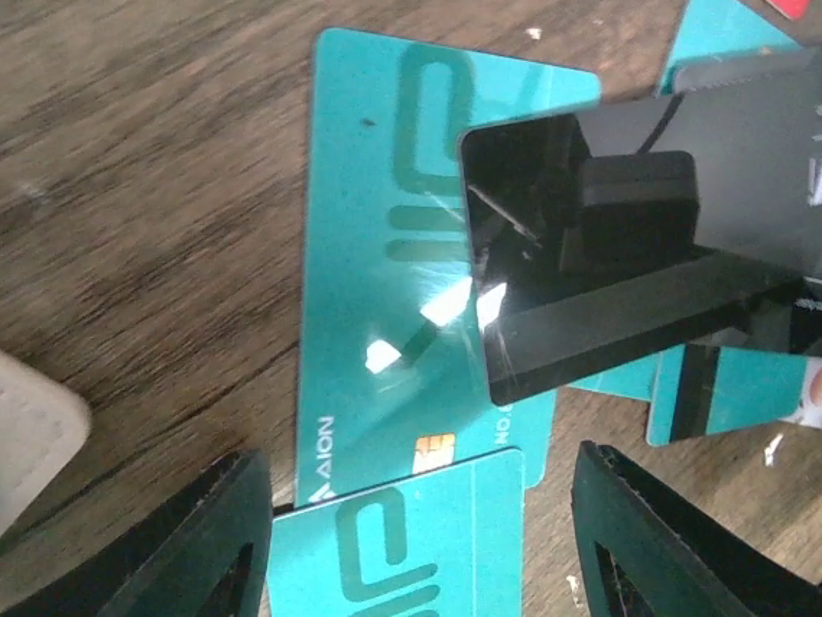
If you rotated this photo by 180 degrees, would the black card at [642, 227] be the lower of the two, compared with the teal credit card at [428, 544]?
yes

After a quarter turn to the left, which edge would the black card at [642, 227] be closer to, the bottom or top?
top

Would it be wrong to say the black card at [642, 227] is in the right half of the picture?
no

Cropping in from just one edge, from which edge, bottom or top, would the teal credit card at [428, 544] survive longer than the black card at [642, 227]?
top

